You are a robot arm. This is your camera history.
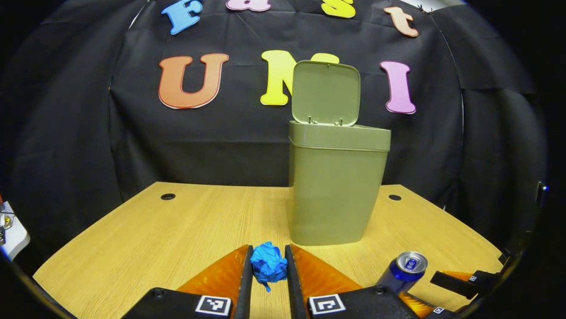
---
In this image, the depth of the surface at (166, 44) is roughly 575mm.
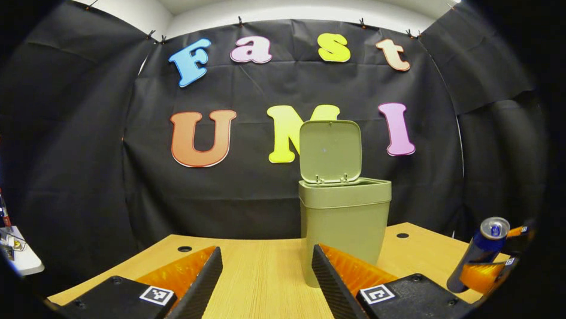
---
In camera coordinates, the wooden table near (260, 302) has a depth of 284mm.
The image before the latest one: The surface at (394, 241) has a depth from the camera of 351mm.
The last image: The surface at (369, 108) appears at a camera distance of 855mm.
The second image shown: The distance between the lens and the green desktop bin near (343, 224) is 329mm.
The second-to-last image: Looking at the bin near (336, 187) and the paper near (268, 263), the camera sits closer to the paper.
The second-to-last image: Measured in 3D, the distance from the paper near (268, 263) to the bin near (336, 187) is 239mm.
